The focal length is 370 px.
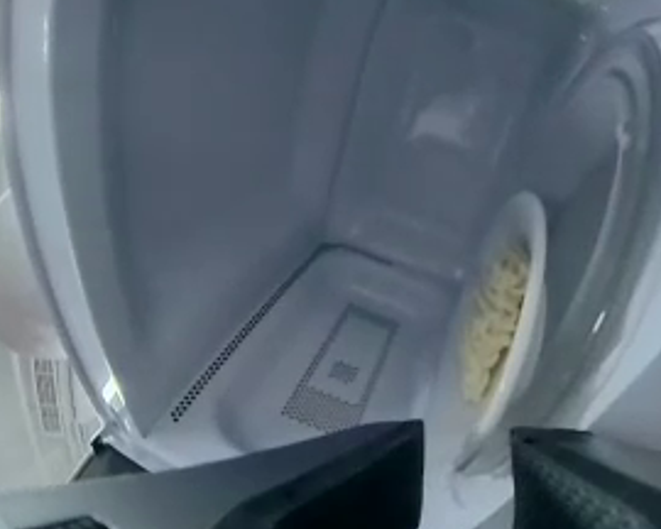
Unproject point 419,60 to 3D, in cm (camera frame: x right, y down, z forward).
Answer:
(6.4, -16.8, 27.1)

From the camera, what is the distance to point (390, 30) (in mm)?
266

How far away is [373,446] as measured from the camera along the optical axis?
0.274ft

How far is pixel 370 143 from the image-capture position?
32.7 cm

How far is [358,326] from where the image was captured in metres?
0.340

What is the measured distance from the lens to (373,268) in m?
0.378

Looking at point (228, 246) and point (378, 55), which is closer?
point (228, 246)

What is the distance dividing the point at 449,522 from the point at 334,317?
206 mm

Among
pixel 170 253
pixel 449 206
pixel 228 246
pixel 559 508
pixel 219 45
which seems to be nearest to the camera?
pixel 559 508

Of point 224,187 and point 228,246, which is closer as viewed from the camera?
point 224,187

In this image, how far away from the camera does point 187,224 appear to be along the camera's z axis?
0.621 ft

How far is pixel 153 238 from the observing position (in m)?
0.168

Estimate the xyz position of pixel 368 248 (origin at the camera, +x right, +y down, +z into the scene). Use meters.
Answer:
(0.038, -0.016, 0.385)

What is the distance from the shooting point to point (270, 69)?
7.77 inches

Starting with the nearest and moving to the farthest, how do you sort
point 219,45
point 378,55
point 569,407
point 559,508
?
point 559,508
point 569,407
point 219,45
point 378,55

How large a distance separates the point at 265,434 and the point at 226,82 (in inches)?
7.90

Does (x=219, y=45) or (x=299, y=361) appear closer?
(x=219, y=45)

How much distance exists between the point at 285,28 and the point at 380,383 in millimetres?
257

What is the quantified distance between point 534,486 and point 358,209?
1.020ft

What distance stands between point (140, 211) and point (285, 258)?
0.576 ft

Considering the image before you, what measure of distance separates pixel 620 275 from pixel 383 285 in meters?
0.290

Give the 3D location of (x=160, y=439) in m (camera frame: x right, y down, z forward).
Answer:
(-0.102, 0.098, 0.211)

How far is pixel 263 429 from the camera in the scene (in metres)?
0.238
